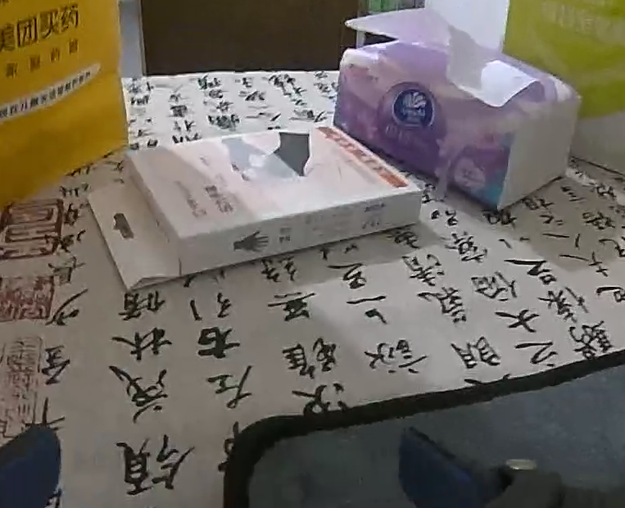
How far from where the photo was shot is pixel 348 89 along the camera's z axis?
38.6cm

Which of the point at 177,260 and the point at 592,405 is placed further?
the point at 177,260

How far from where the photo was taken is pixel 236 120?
0.419m

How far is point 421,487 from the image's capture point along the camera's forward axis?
0.127 metres

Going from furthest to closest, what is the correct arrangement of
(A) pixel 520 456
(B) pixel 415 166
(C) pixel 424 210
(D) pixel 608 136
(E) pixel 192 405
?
(D) pixel 608 136 > (B) pixel 415 166 > (C) pixel 424 210 > (E) pixel 192 405 > (A) pixel 520 456

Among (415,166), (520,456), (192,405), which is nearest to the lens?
(520,456)

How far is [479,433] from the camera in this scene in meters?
0.195

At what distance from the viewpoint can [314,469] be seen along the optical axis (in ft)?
0.578

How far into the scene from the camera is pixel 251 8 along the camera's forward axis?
98.1 cm

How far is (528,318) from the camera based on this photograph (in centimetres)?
26.4

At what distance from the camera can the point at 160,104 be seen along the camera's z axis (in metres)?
0.439

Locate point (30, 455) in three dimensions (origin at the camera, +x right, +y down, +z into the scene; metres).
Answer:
(-0.060, 0.044, 0.117)

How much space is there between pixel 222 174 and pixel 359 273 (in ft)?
0.274

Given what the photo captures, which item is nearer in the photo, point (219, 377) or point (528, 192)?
point (219, 377)

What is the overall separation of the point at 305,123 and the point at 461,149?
129 mm

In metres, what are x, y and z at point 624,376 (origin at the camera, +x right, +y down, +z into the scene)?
(0.128, 0.047, 0.222)

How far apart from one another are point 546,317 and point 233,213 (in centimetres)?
15.1

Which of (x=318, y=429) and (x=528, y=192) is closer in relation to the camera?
(x=318, y=429)

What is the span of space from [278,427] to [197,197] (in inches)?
5.07

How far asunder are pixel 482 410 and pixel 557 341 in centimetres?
7.1

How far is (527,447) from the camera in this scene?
0.189m

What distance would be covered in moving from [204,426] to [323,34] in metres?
0.948

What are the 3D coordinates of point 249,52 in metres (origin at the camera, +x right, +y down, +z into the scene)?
(-0.103, -0.349, 1.017)
